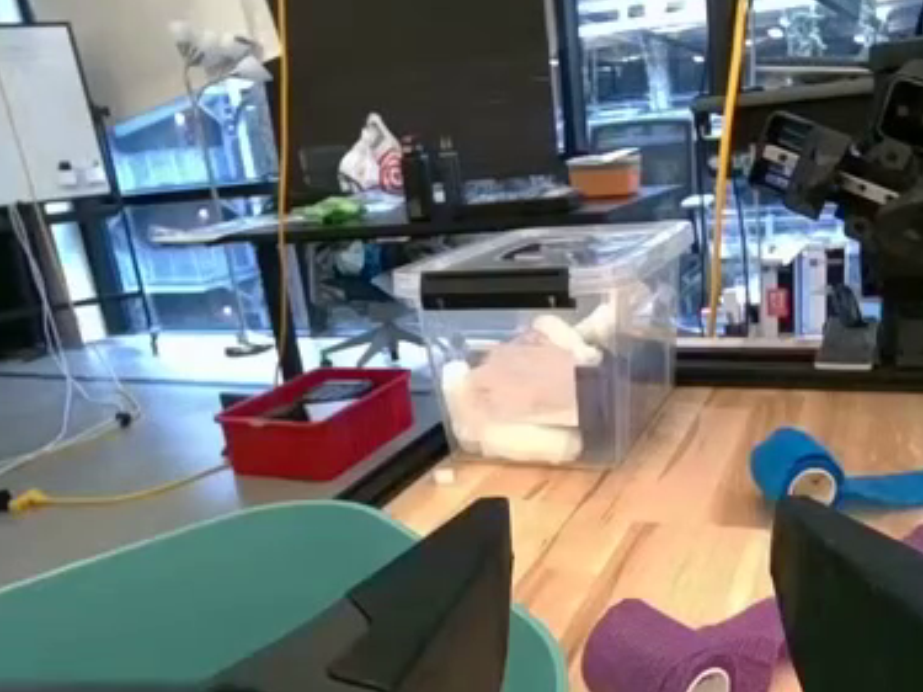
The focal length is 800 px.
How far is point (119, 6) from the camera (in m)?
4.500
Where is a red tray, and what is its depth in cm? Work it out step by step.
Location: (306, 451)
Edge pixels: (231, 464), (407, 386)
Size in pixels = √((407 − 231)² + (464 − 386)²) = 193 px
Real size ≈ 73.3 cm
Distance from the camera = focal length × real size ÷ size in pixels = 800 × 73.3 ÷ 193 = 303.8 cm
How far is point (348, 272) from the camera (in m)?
4.264
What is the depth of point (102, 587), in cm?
27.4
